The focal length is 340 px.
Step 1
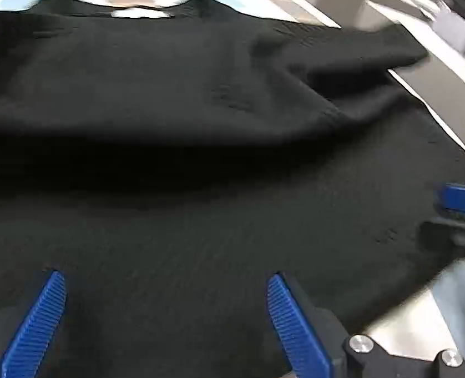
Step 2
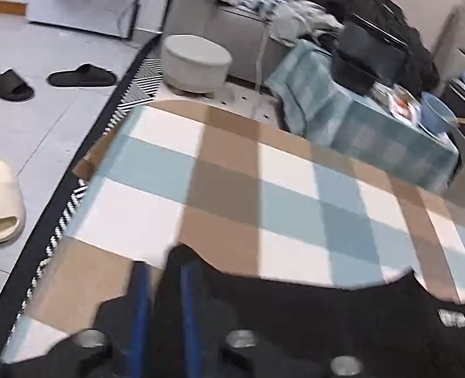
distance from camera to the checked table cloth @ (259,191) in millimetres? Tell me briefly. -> It's roughly 339 mm from the lens.
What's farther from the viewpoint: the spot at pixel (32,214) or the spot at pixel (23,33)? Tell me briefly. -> Probably the spot at pixel (23,33).
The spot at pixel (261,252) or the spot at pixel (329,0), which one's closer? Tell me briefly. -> The spot at pixel (261,252), I think.
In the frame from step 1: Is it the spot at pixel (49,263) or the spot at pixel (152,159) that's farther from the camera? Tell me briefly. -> The spot at pixel (152,159) is farther.
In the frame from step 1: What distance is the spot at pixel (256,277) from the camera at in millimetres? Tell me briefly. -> Around 160 mm.
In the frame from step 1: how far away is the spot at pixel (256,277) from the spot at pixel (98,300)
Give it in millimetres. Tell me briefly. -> About 74 mm apart.
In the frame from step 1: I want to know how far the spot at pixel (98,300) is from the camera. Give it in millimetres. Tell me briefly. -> Looks like 131 mm.
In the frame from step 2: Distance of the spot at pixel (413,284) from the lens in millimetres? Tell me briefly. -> Close to 297 mm.
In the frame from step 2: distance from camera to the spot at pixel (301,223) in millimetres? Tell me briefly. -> Somewhere near 326 mm.
